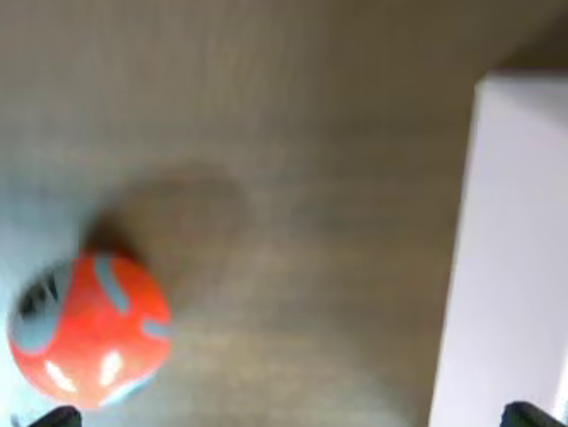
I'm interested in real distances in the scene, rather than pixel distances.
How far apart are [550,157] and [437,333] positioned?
127 millimetres

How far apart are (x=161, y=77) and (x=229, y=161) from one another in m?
0.040

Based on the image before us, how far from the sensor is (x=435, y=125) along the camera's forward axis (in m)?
0.211

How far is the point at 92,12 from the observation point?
8.00 inches

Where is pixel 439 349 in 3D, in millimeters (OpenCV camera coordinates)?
(71, 62, 248)

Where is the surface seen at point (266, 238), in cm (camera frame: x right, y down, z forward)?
(-0.7, 1.1, 23.2)

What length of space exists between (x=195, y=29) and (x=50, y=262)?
11.8 centimetres

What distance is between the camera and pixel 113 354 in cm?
19.9

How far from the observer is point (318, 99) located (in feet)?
0.690

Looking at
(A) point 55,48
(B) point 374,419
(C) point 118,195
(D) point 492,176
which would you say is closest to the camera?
(D) point 492,176

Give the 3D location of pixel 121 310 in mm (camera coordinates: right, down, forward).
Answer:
(-59, 36, 204)

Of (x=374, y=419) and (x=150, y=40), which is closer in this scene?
(x=150, y=40)

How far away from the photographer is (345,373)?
0.256 metres

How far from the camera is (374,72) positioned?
8.09 inches

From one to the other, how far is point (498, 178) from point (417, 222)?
2.03 inches

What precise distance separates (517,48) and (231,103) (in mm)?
106

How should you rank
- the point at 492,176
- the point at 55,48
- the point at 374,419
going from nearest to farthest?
the point at 492,176
the point at 55,48
the point at 374,419

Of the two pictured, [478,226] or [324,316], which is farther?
[324,316]

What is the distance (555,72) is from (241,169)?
0.123m

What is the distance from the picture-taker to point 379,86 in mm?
207

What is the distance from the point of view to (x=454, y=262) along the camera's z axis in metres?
0.230

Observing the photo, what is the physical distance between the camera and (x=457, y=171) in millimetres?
217

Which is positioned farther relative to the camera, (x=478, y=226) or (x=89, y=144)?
(x=89, y=144)
